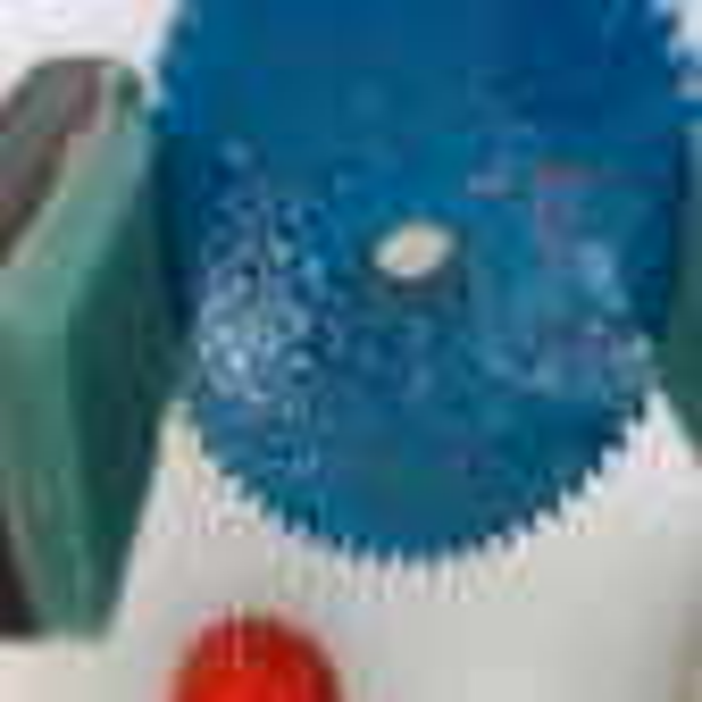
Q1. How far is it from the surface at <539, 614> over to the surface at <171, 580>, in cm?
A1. ~14.6 cm

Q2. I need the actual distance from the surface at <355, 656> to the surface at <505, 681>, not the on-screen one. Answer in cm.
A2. ~6.9 cm

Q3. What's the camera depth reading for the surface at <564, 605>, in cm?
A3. ~23.6 cm

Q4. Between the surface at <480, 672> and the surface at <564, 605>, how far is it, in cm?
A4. ~4.7 cm

